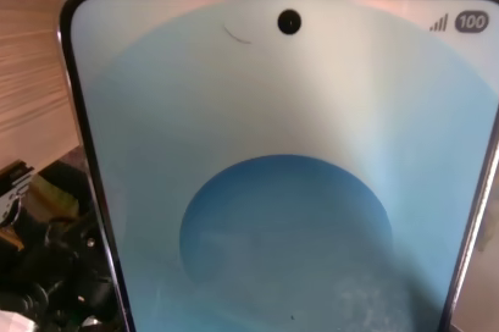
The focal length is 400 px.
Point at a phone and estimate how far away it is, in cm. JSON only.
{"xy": [292, 106], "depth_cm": 6.4}
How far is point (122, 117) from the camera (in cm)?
6.6
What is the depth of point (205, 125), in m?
0.066
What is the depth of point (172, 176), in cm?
7.0
